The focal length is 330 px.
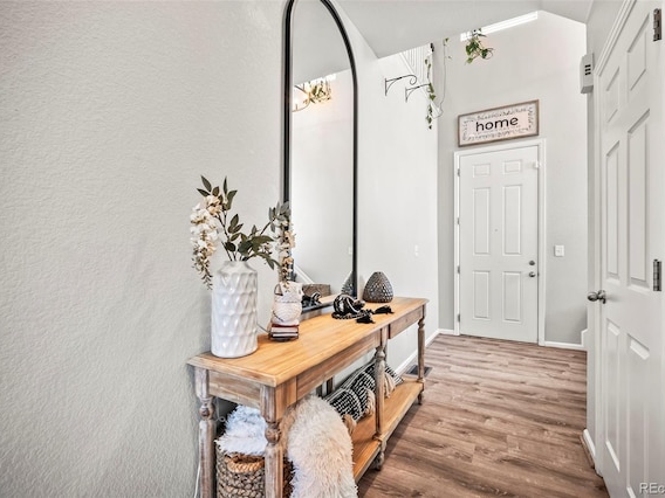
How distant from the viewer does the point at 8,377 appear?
2.36ft

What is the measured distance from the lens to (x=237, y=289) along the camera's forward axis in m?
1.06

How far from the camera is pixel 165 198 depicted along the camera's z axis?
1.03m

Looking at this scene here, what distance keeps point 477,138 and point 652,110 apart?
3234 mm

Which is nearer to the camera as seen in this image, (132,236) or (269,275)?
(132,236)

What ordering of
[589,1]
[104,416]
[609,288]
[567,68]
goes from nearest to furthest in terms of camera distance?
1. [104,416]
2. [609,288]
3. [589,1]
4. [567,68]

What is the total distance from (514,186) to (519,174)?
14 cm

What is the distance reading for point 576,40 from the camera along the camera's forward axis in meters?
3.53

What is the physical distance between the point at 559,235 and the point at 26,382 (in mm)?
4336

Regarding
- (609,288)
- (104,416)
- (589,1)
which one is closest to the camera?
(104,416)

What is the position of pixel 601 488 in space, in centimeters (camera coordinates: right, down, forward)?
(127, 114, 152)

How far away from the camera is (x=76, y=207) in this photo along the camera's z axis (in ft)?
2.69

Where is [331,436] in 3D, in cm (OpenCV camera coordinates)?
(0, 63, 110)

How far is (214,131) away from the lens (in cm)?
121

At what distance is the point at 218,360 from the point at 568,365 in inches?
134

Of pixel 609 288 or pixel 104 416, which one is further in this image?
pixel 609 288

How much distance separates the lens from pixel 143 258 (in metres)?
0.97

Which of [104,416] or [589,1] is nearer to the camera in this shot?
[104,416]

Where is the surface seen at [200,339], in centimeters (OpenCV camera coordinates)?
(-46, 32, 116)

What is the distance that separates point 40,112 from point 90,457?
849mm

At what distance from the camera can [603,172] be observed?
61.4 inches

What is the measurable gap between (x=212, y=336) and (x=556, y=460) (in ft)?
6.29

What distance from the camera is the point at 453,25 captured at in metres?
2.10
